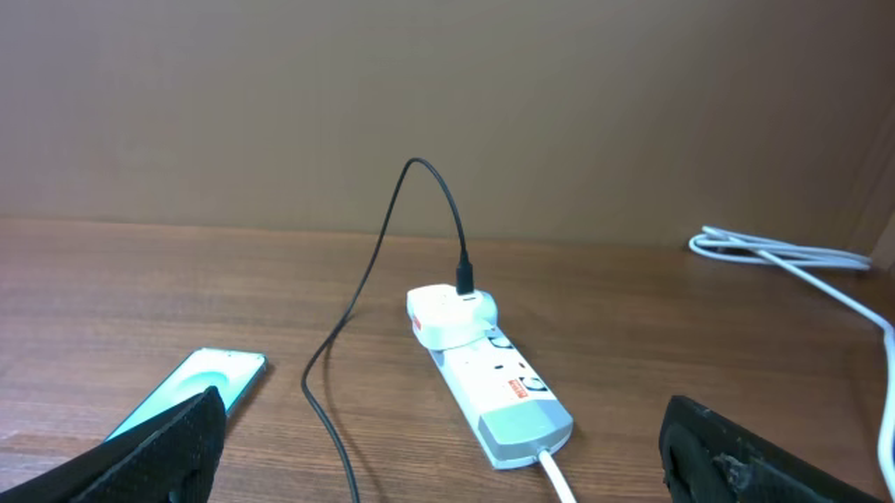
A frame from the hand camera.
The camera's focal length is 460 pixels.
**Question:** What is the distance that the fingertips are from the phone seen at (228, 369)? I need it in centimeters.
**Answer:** I'd put it at 33.1cm.

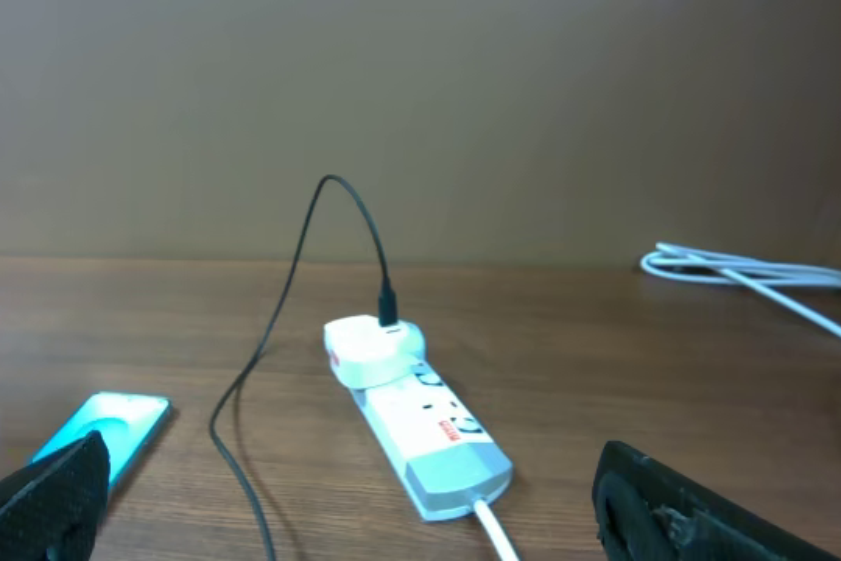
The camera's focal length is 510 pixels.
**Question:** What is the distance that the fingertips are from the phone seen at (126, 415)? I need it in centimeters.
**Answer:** I'd put it at 33.2cm.

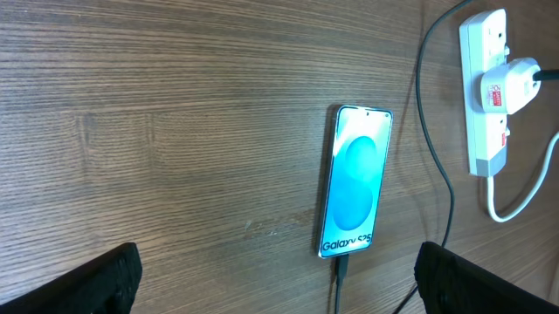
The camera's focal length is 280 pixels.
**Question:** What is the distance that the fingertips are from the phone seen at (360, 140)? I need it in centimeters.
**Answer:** I'd put it at 19.1cm.

